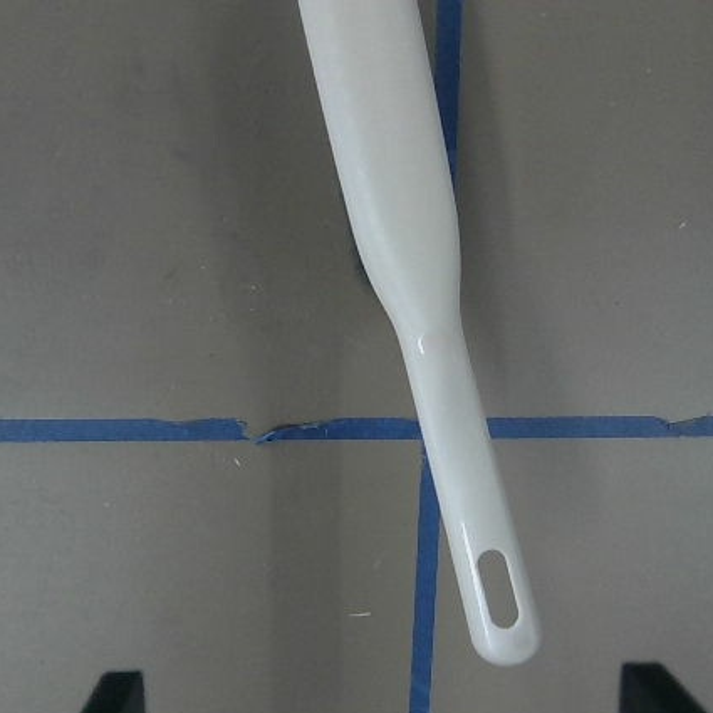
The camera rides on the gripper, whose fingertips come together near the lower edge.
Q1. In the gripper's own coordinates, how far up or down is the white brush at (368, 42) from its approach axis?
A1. The gripper should go 0.169 meters up.

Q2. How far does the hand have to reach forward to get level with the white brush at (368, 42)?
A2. Estimated 0.115 meters.

